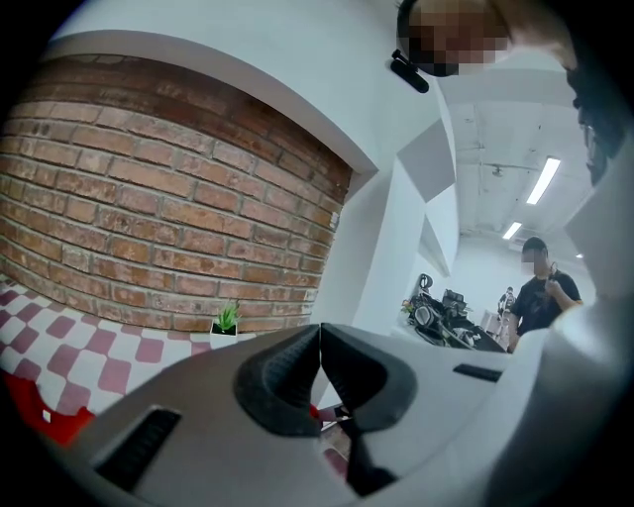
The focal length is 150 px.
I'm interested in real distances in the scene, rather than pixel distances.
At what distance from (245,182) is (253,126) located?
0.17 metres

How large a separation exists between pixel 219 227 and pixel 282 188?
20.9 centimetres

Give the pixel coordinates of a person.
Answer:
(540, 296)

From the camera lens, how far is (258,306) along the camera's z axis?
0.44 metres

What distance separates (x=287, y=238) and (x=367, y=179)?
36.3 centimetres

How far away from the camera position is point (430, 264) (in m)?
1.85

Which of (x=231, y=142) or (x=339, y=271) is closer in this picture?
(x=231, y=142)

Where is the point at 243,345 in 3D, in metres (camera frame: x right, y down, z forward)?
(-0.042, 0.053, 0.072)

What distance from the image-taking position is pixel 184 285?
305 mm

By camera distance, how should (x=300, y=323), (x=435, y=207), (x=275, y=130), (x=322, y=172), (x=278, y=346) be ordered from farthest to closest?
(x=435, y=207)
(x=300, y=323)
(x=322, y=172)
(x=275, y=130)
(x=278, y=346)

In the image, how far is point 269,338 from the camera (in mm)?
83

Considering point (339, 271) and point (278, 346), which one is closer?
point (278, 346)

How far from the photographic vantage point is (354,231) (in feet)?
1.70

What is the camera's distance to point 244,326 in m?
0.42

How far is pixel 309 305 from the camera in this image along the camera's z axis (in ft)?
1.89

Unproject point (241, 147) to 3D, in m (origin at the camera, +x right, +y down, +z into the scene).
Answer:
(-0.198, -0.277, 0.323)

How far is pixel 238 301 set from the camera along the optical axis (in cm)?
40.3

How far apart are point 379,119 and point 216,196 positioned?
24.68 inches
